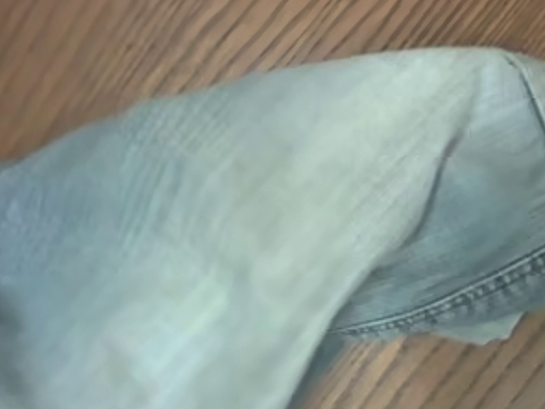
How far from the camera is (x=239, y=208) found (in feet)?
0.828

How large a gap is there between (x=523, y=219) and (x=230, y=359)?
0.439 feet

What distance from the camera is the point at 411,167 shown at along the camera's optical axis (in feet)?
0.741

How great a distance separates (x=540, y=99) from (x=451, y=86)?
3.4 centimetres

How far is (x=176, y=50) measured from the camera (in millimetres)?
293

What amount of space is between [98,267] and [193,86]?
9.3 centimetres

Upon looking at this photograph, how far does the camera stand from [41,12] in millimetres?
309

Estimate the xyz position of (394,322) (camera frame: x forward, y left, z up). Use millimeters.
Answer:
(247, -52, -50)

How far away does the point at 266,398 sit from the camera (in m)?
0.251

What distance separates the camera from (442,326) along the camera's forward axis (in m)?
0.254

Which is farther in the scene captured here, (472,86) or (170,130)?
(170,130)

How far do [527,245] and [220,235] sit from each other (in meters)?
0.124

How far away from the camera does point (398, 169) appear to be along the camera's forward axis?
0.227 m

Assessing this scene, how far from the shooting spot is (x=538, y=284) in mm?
230

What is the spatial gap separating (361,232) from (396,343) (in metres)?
0.066

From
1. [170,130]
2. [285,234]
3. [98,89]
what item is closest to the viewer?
[285,234]

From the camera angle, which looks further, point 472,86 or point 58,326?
point 58,326

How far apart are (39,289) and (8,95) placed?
9.9 centimetres

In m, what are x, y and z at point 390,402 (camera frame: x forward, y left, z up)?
(0.265, -0.054, -0.091)

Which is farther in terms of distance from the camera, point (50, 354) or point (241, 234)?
point (50, 354)

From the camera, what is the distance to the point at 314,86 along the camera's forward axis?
0.245 metres

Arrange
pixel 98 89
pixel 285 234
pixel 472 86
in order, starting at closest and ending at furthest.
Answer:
1. pixel 472 86
2. pixel 285 234
3. pixel 98 89

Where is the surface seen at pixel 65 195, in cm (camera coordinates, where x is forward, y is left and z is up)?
(27.8, 9.0, 0.3)
